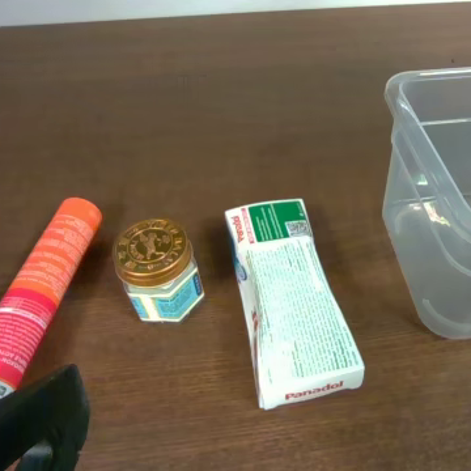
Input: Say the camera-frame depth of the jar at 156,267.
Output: 21.6 cm.
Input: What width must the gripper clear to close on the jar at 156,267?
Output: 3.8 cm.
